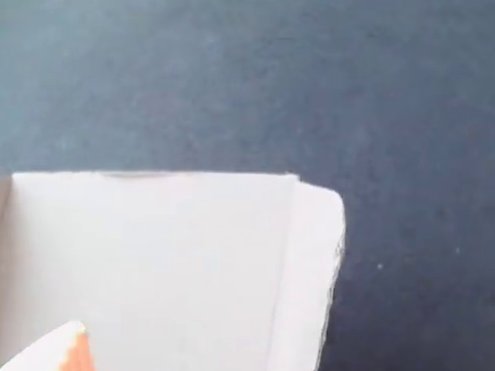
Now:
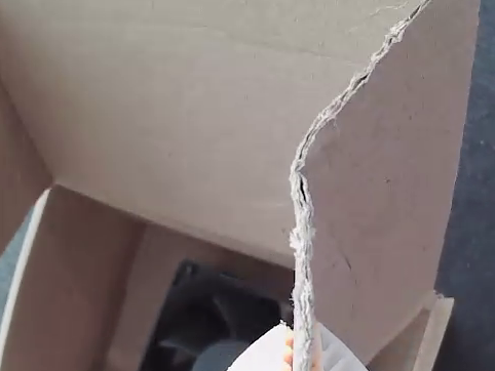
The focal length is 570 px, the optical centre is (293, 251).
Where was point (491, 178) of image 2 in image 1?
[349, 363]
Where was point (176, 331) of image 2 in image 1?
out of view
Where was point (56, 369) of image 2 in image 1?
out of view
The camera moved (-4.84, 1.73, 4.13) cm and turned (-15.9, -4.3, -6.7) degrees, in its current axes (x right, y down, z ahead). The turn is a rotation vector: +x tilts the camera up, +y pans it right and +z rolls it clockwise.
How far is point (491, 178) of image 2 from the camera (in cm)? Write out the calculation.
Match in image 1: (349, 363)
Lens distortion: too large to triangulate
Estimated depth ≈ 26.9 cm
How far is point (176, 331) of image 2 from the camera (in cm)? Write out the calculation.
Match in image 1: out of view, so can't triangulate
Estimated depth ≈ 26.6 cm
